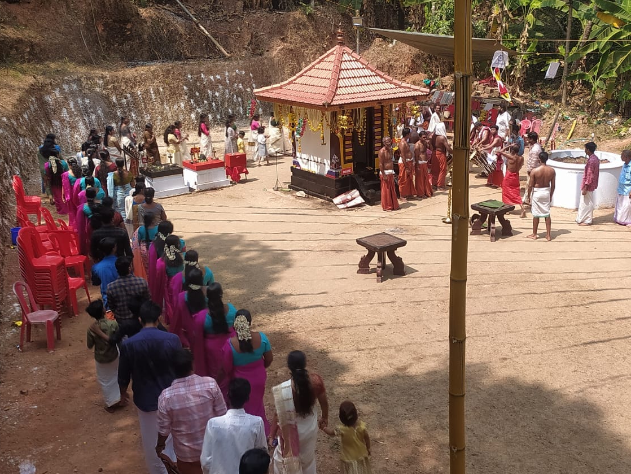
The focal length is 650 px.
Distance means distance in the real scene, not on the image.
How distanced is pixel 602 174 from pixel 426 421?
27.8 ft

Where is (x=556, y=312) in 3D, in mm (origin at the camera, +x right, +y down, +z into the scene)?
(3089, 964, 8120)

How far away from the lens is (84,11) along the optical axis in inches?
890

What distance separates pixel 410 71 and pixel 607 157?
532 inches

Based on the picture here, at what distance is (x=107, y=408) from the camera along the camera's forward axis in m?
6.27

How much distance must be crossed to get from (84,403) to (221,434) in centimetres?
301

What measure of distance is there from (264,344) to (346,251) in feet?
18.8

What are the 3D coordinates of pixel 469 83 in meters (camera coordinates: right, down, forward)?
(0.77, -0.76, 3.16)

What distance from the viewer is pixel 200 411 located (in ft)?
14.1

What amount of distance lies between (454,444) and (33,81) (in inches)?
706

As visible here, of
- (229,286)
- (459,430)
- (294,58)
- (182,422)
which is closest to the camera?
(459,430)

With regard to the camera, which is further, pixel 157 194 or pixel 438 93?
pixel 438 93

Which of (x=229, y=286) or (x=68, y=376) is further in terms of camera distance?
(x=229, y=286)

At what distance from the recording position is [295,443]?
4.87 metres

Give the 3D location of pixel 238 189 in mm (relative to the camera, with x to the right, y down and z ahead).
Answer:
(-1766, -1098, 15127)

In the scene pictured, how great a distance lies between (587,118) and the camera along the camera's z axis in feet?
65.5

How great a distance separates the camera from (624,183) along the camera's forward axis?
11181 mm

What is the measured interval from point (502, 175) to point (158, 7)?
56.2ft

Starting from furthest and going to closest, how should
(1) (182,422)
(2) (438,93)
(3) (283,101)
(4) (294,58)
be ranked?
(4) (294,58), (2) (438,93), (3) (283,101), (1) (182,422)

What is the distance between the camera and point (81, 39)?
73.7ft

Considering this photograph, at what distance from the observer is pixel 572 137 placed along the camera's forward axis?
62.9 feet

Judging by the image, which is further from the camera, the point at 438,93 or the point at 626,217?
the point at 438,93

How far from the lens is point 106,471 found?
17.7 feet
